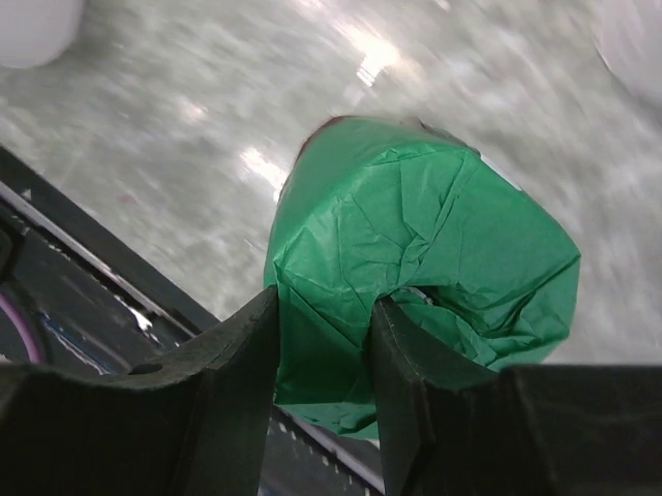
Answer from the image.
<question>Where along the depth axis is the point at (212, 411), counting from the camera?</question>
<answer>6.9 cm</answer>
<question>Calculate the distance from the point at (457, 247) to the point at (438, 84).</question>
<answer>14.5 cm</answer>
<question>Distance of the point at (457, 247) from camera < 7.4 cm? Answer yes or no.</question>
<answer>No</answer>
